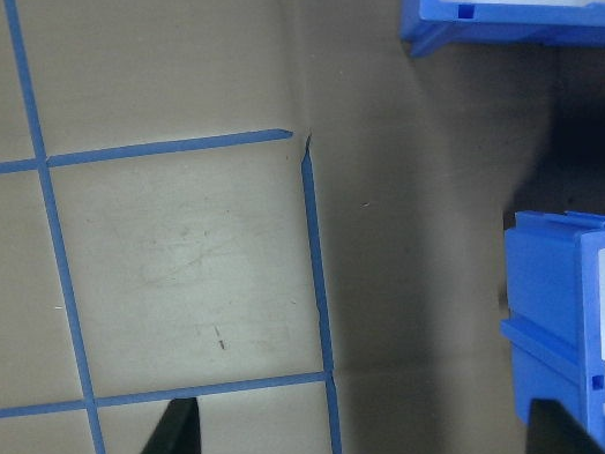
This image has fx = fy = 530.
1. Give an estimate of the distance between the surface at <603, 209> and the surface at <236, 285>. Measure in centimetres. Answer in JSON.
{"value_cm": 35.6}
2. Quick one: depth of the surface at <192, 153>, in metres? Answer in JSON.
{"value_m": 0.495}
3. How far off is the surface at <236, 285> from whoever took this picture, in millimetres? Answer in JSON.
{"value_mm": 514}
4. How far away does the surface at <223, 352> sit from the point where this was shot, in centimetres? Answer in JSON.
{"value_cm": 52.4}
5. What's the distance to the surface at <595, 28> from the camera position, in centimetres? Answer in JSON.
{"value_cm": 36.3}
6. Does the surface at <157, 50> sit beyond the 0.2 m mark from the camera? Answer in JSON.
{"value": true}
